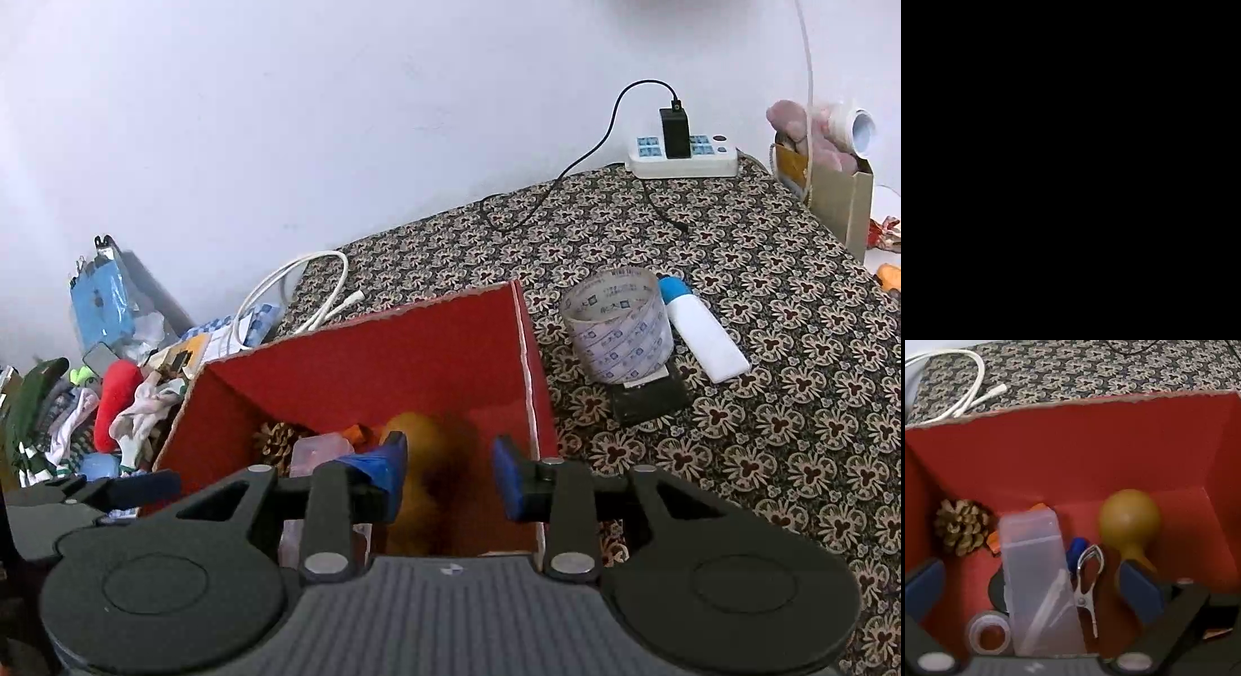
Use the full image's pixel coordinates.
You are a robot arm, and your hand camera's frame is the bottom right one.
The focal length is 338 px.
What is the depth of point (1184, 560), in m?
0.29
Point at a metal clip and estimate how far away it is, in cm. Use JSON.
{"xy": [1087, 575], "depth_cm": 27.9}
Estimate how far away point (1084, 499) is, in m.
0.33
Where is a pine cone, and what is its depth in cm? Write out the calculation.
Pixel: (963, 527)
Edges: (934, 521), (988, 533)
Span in the image = √((988 - 934)² + (533 - 521)²) = 55 px
Actual span ≈ 5.2 cm
Distance = focal length · actual span / span in the image = 338 · 5.2 / 55 = 32.0 cm
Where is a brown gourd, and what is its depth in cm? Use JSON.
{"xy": [1130, 520], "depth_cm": 26.4}
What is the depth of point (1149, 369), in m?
0.48
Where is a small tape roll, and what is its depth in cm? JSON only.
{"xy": [990, 633], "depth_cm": 25.8}
